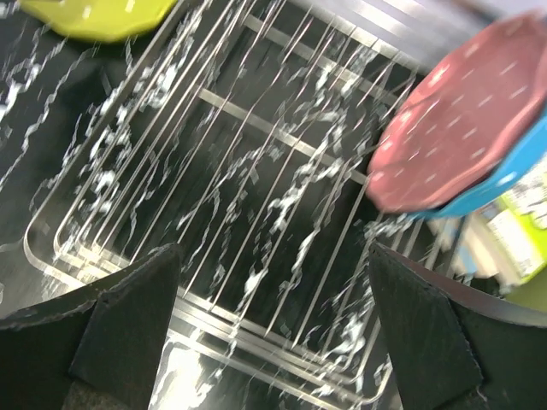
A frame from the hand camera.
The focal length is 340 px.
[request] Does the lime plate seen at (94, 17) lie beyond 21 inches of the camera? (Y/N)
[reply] N.
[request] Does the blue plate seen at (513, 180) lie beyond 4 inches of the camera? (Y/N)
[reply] Y.
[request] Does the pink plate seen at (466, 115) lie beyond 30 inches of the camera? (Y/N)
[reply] N.
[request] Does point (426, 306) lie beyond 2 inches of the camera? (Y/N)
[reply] Y.
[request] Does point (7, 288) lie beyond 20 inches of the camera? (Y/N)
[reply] N.
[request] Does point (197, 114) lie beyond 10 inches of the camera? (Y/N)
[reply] Y.
